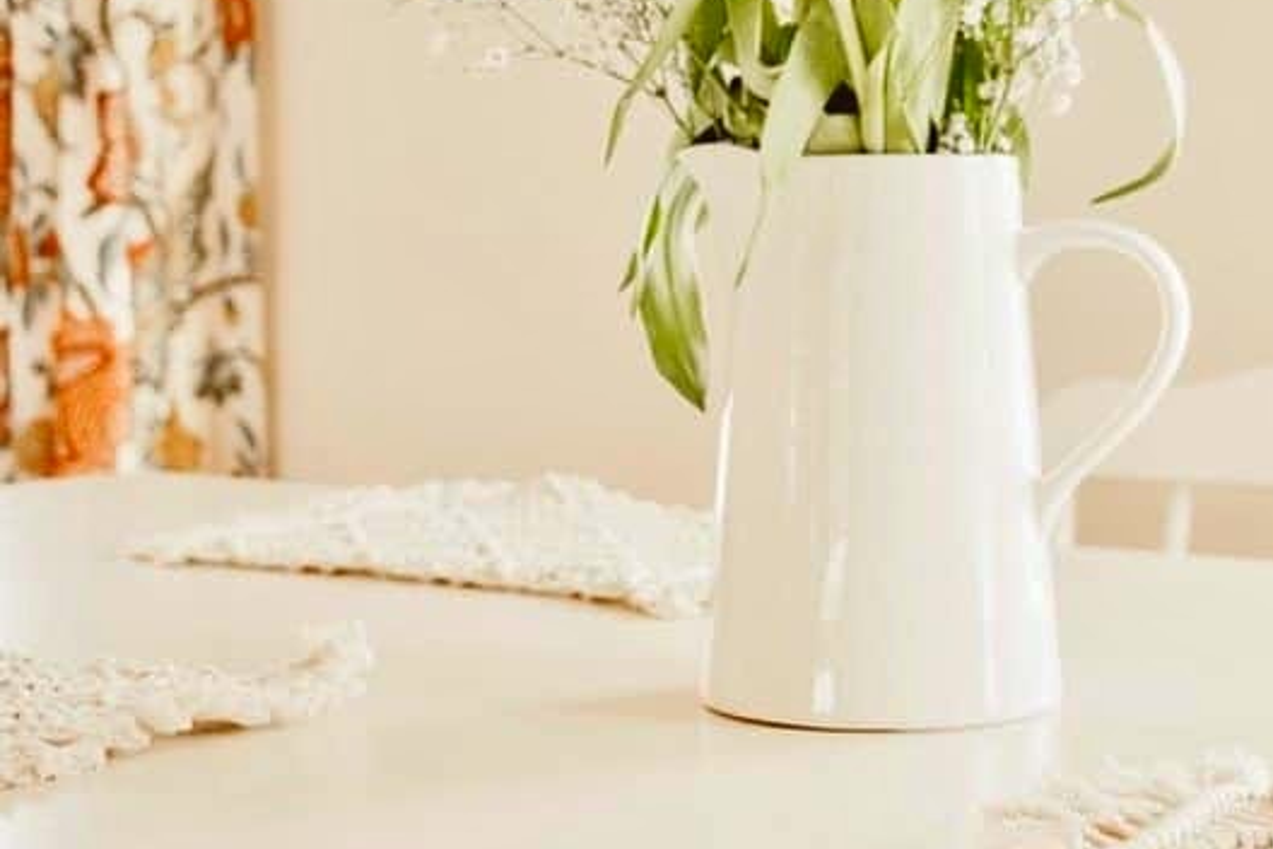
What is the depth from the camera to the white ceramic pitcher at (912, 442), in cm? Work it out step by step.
Opposite edges: (941, 153), (941, 731)
Actual span parallel to the image plane: about 22.4 cm
Span in pixels = 731 - 153 = 578 px
Focal length: about 2570 px
Distance from the camera = focal length * actual span / span in pixels = 2570 * 22.4 / 578 = 99.6 cm
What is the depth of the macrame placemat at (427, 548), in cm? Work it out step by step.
Opposite edges: (157, 541), (705, 599)
Actual span parallel to the image plane: about 31.3 cm
Span in pixels = sqrt((705 - 157)^2 + (599 - 541)^2) = 551 px
Distance from the camera = focal length * actual span / span in pixels = 2570 * 31.3 / 551 = 146.0 cm
